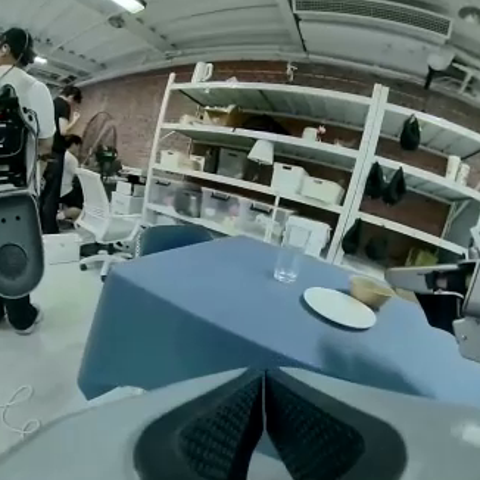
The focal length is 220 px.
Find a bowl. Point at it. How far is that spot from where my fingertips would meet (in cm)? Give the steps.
Where the fingertips would meet: pixel (277, 362), depth ≈ 11.0 cm
Bowl: pixel (371, 292), depth ≈ 46.0 cm
Ahead = object depth - fingertip depth = 46.0 - 11.0 = 35.0 cm
Right of the fingertips ≈ 23.4 cm
Down from the fingertips ≈ 1.7 cm
Straight-line distance = sqrt(ahead^2 + right^2 + down^2) = sqrt(35.0^2 + 23.4^2 + 1.7^2) = 42.1 cm
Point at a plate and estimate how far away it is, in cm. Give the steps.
Location: (339, 308)
Opposite edges: (305, 291), (373, 325)
Apparent span = sqrt((373 - 305)^2 + (325 - 291)^2) = 76 px
Real span ≈ 15.0 cm
Depth = focal length * real span / apparent span = 220 * 15.0 / 76 = 43.4 cm
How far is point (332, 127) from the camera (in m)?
1.986
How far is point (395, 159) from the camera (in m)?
1.866
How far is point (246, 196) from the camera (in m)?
2.356
